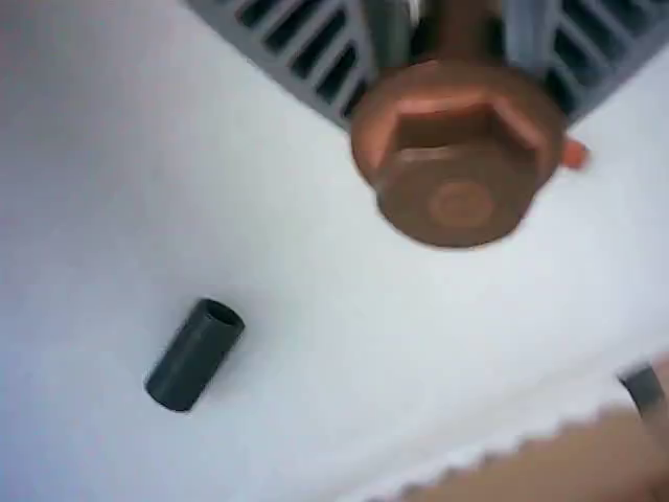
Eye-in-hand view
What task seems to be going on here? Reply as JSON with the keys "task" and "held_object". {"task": "picking up or moving a bolt", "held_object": "brown hex-headed bolt"}
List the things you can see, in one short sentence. I can see a brown bolt, grey gripper fingers, a dark hollow cylinder, a white surface, a bit of something orange-red, and a partly visible dark and pinkish object at the right edge.
Estimate the real-world distance between the white sheet seen at (95, 157) and the surface at (121, 22). A rough figure will do. 11 centimetres
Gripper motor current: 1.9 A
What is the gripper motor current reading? The gripper motor current is 1.9 A.
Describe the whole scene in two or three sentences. A brown hex-headed bolt with a flange is held between two grey, slotted gripper fingers at the top of the view. Below it is a white surface with a short dark cylinder, open at the visible end, lying on it. A brown area shows past the surface's uneven edge at the lower right, and a small orange-red object peeks out from behind the bolt.
